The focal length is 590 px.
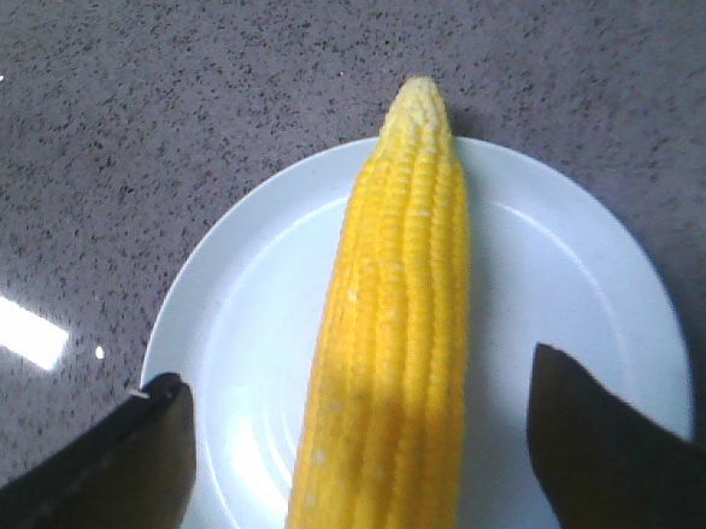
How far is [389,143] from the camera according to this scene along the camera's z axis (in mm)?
199

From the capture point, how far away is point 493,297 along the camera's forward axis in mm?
210

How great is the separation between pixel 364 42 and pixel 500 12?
0.06 m

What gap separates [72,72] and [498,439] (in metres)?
0.27

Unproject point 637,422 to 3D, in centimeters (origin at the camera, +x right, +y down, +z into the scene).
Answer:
(4.2, 2.3, 8.9)

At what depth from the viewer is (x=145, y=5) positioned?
0.981 ft

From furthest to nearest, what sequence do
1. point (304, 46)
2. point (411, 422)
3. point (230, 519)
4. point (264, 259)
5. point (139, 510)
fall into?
point (304, 46) > point (264, 259) > point (230, 519) > point (411, 422) > point (139, 510)

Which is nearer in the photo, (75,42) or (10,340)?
(10,340)

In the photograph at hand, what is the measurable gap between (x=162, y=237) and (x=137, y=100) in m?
0.07

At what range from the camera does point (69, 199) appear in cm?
27.9

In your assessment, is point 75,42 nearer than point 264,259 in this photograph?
No

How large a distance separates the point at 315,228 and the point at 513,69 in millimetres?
99

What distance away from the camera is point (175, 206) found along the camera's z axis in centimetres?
26.0

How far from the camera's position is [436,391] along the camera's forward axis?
0.17m

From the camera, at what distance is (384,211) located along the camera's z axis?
0.19 metres

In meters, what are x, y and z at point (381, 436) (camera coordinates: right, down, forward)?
(0.008, 0.046, 0.161)

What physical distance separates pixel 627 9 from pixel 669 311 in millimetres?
119

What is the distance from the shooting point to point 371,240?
0.604 ft

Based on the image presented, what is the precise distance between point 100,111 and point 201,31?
0.06 meters

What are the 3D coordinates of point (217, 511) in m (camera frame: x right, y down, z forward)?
(-0.048, 0.087, 0.214)

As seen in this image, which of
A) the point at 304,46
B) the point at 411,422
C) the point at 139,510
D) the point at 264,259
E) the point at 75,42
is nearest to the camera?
the point at 139,510

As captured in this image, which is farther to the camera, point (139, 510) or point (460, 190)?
point (460, 190)

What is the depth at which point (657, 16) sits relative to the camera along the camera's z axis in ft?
0.72
